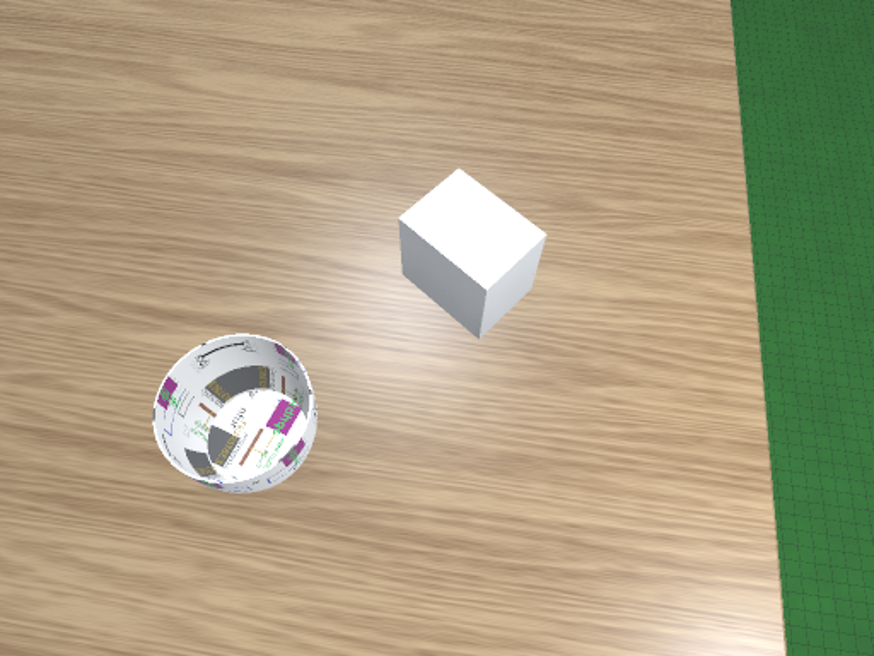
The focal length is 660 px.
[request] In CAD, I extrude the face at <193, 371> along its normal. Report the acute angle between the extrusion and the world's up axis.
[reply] Around 86°
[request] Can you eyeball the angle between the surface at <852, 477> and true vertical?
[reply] Around 90°
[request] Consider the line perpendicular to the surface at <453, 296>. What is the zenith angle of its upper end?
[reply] Around 90°
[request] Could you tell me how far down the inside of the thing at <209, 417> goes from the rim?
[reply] Around 5.6 cm
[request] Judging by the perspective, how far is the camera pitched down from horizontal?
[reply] Around 64°
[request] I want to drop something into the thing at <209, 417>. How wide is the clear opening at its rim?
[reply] Around 8.0 cm
